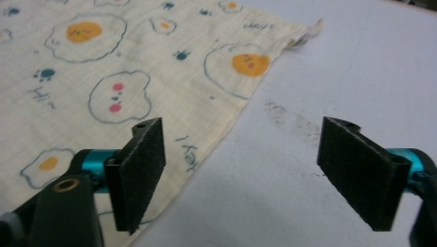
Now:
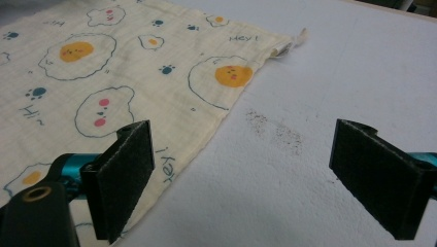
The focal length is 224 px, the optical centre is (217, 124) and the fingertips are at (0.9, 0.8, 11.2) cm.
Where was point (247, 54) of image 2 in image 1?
[263, 43]
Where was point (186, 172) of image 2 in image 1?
[208, 161]
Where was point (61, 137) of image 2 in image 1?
[75, 122]
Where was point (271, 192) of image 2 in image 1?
[294, 184]
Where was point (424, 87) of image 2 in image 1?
out of view
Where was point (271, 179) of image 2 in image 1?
[293, 171]
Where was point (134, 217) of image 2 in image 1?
[158, 207]
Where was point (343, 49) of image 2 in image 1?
[358, 42]
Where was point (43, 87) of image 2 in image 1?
[52, 69]
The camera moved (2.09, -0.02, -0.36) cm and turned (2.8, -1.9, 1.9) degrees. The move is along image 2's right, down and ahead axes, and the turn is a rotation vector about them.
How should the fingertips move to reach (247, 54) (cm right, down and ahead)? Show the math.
In image 1: (263, 43)
Lens distortion: small
Corrected for the turn = (263, 43) rotated by (-2.8, 1.9, -1.9) degrees = (267, 53)
Shift in x = 267 - 247 = 20 px
Pixels from centre = 267 - 217 = 50 px
Depth = (focal length * move right - pixels from centre * move ahead) / shift = (224 * 2.09 - 50 * (-0.36)) / 20 = (468.16 - (-18)) / 20 = 486.16 / 20 = 24.3 cm
Right of the camera = (x - centre x) * depth / focal length = (247 - 217) * 24.3 / 224 = 3.3 cm
Down from the camera = (y - centre y) * depth / focal length = (54 - 124) * 24.3 / 224 = -7.6 cm
From the fingertips = (right, down, depth) - fingertips = (3.3, -7.6, 24.3) - (0.9, 0.8, 11.2) = (2.4, -8.4, 13.1) cm
If I closed now, would that point be between the fingertips? no
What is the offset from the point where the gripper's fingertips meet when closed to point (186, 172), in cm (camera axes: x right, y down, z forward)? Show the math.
In image 1: (208, 161)
Lens distortion: small
Corrected for the turn = (208, 161) rotated by (-2.8, 1.9, -1.9) degrees = (217, 172)
Shift in x = 217 - 186 = 31 px
Pixels from centre = 217 - 217 = 0 px
Depth = (focal length * move right - pixels from centre * move ahead) / shift = (224 * 2.09 - 0 * (-0.36)) / 31 = (468.16 - 0) / 31 = 468.16 / 31 = 15.1 cm
Right of the camera = (x - centre x) * depth / focal length = (186 - 217) * 15.1 / 224 = -2.1 cm
Down from the camera = (y - centre y) * depth / focal length = (172 - 124) * 15.1 / 224 = 3.2 cm
From the fingertips = (right, down, depth) - fingertips = (-2.1, 3.2, 15.1) - (0.9, 0.8, 11.2) = (-3.0, 2.4, 3.9) cm
If I closed now, would that point be between the fingertips? no
